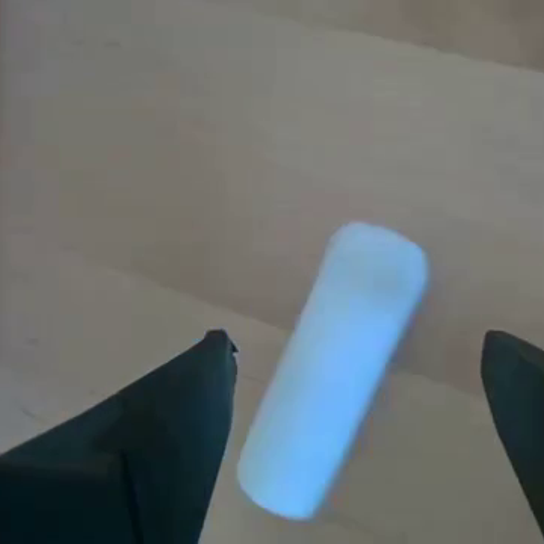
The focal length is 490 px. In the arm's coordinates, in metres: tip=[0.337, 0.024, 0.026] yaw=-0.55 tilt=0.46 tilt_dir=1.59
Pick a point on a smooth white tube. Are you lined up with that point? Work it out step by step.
Smooth white tube: at (333, 370)
Where the gripper would land: (382, 342)
Gap right in the image ~ -0.012 m
Gap up in the image ~ -0.007 m
Image right, in the arm's axes = (cos(yaw), sin(yaw)) = (cos(-0.55), sin(-0.55)) = (0.853, -0.523)
Image up, in the arm's axes = (-sin(yaw), cos(yaw)) = (0.523, 0.853)
Move = gap right * image right + gap up * image up = -0.012 * (0.853, -0.523) + (-0.007) * (0.523, 0.853) = (-0.014, 0.000) m
New position = tip + move = (0.337, 0.024) + (-0.014, 0.000) = (0.323, 0.024) m
Length of the move = sqrt((-0.014)**2 + 0.000**2) = 0.014 m
Lined up (within 0.02 m)? 0.014 < 0.02, so yes
